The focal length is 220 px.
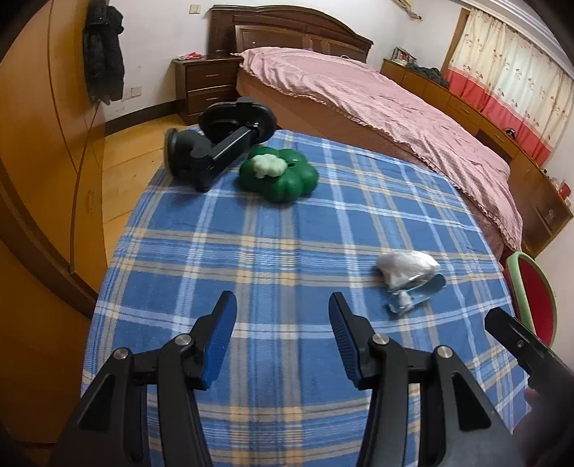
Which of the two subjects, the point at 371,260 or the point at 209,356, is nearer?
the point at 209,356

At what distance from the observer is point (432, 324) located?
186 millimetres

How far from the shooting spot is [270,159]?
239 millimetres

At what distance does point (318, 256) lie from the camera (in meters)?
0.217

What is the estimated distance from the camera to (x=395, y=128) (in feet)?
2.601

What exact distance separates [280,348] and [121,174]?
1.375m

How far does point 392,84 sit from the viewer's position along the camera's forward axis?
5.847ft

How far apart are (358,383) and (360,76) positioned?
7.053 feet

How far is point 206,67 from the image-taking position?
3.823ft

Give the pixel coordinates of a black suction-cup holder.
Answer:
(214,147)

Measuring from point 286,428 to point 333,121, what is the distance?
3.559ft

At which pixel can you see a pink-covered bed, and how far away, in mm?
(379, 103), 945 mm

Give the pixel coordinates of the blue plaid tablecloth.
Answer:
(281, 231)

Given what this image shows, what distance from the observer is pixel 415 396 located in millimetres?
136

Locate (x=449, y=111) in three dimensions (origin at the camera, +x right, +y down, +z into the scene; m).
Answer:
(2.147, -1.624, 2.056)

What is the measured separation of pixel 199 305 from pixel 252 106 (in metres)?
0.260

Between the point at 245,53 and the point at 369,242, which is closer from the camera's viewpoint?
the point at 369,242

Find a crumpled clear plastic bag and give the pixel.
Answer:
(406,265)

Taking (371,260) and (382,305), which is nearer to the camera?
(382,305)

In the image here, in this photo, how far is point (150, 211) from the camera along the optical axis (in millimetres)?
214

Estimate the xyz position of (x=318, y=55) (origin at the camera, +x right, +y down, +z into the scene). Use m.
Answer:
(0.297, -1.651, 1.580)
